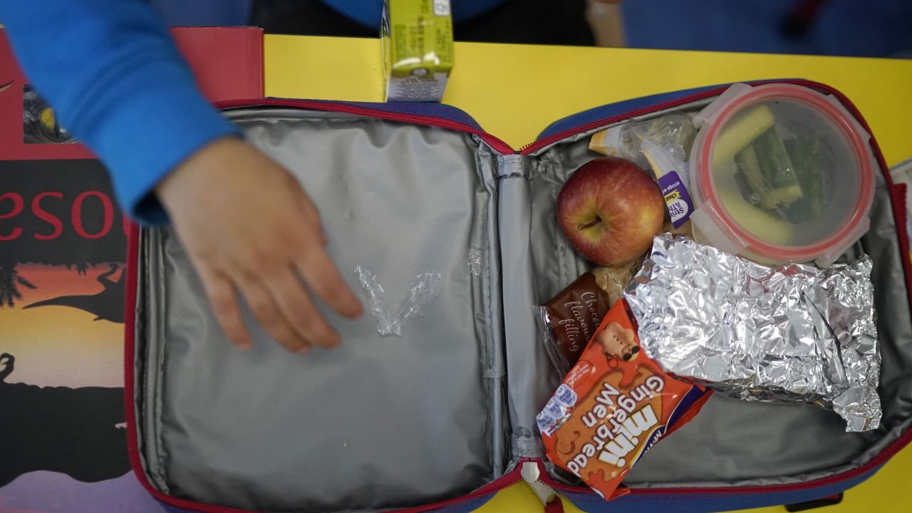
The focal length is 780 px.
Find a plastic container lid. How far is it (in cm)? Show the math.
Position in the image: (781, 175)
Edge pixels: (695, 122), (866, 228)
Apparent size = √((866 − 695)² + (228 − 122)²) = 201 px
True size ≈ 13.4 cm
Distance from the camera = focal length × true size / apparent size = 780 × 13.4 / 201 = 52.0 cm
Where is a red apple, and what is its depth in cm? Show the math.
Position in the image: (610, 210)
Edge pixels: (585, 163), (637, 256)
Apparent size = √((637 − 585)² + (256 − 163)²) = 107 px
True size ≈ 7.1 cm
Distance from the camera = focal length × true size / apparent size = 780 × 7.1 / 107 = 51.8 cm
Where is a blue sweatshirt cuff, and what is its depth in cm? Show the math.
Position in the image: (154, 137)
Edge pixels: (117, 197), (189, 80)
Apparent size = √((189 − 117)² + (197 − 80)²) = 137 px
True size ≈ 6.8 cm
Distance from the camera = focal length × true size / apparent size = 780 × 6.8 / 137 = 38.7 cm
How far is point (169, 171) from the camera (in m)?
0.38
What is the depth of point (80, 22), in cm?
39.5
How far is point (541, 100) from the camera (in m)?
0.59
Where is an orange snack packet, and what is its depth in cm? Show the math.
Position in the image: (613, 405)
Edge pixels: (576, 474), (644, 353)
Apparent size = √((644 − 576)² + (474 − 353)²) = 139 px
True size ≈ 8.7 cm
Distance from the camera = focal length × true size / apparent size = 780 × 8.7 / 139 = 48.8 cm
